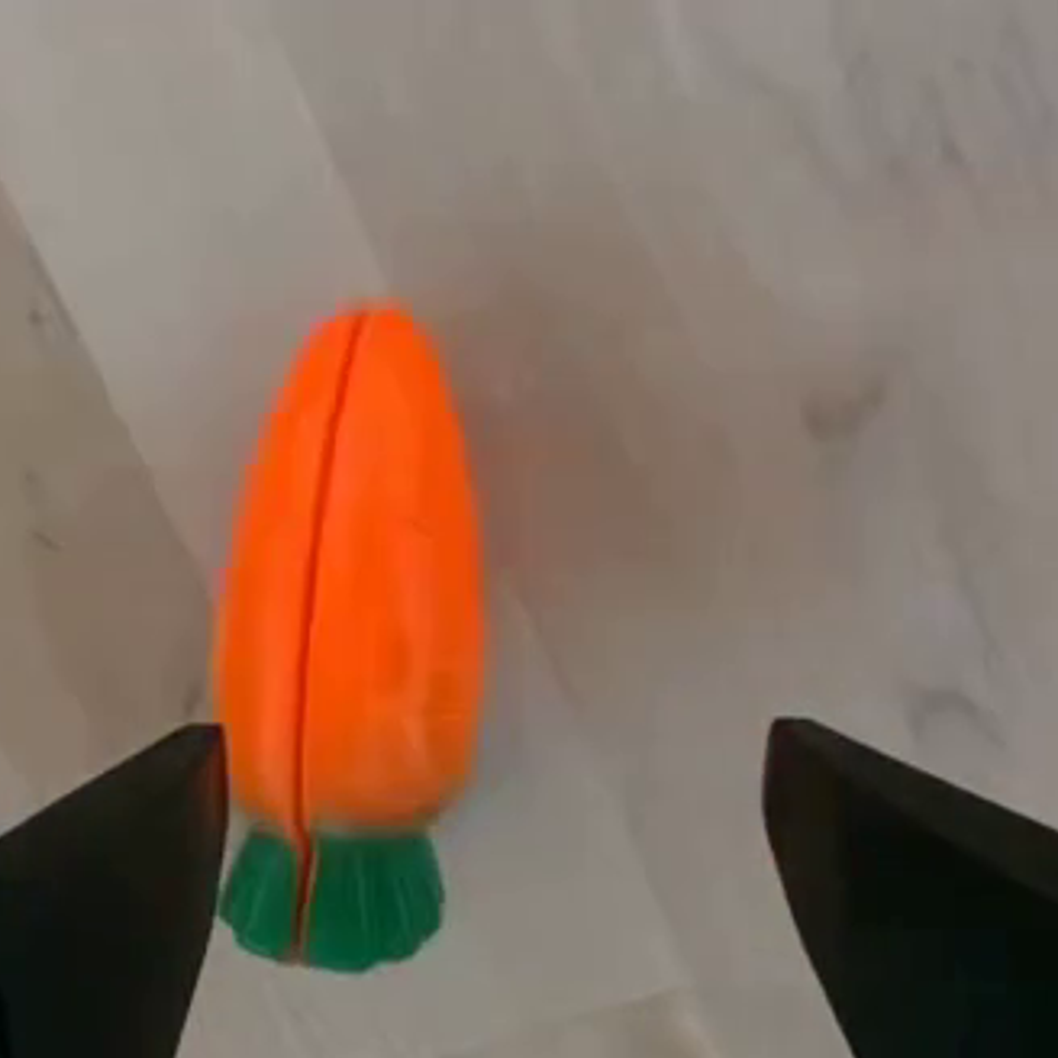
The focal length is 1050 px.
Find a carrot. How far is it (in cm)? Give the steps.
Location: (346, 640)
Opposite edges: (349, 311), (349, 969)
Apparent size = 969 - 311 = 658 px
Physical size ≈ 8.8 cm
Depth = focal length * physical size / apparent size = 1050 * 8.8 / 658 = 14.0 cm
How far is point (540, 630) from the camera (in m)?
0.164
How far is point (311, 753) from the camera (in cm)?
13.3
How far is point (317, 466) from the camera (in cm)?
13.0
